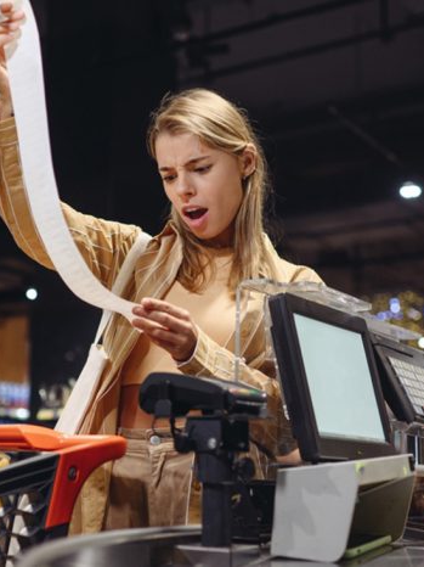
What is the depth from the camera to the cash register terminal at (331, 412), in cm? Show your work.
Edges: (331, 307), (334, 562)
Physical size across the line of sight ≈ 33.8 cm
Size in pixels = √((334 - 331)² + (562 - 307)²) = 255 px
Focal length ≈ 900 px
Depth = focal length × physical size / size in pixels = 900 × 33.8 / 255 = 119.3 cm
